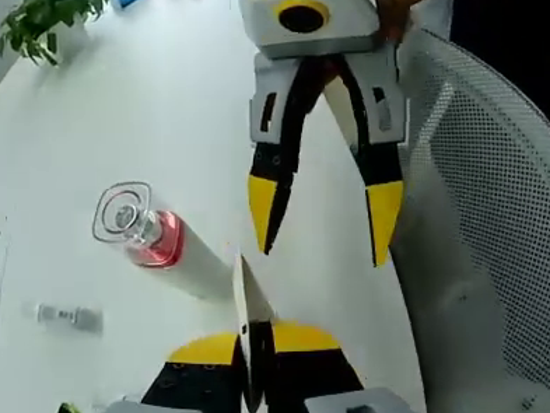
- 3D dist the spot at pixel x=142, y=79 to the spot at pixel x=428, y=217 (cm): 54.7
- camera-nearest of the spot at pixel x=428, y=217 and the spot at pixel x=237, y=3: spot at pixel x=428, y=217
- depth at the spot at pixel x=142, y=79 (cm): 50.6
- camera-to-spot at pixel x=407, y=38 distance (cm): 23.7
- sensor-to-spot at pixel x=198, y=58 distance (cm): 50.5
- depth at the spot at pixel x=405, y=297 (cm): 27.7
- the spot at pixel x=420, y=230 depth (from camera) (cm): 29.7
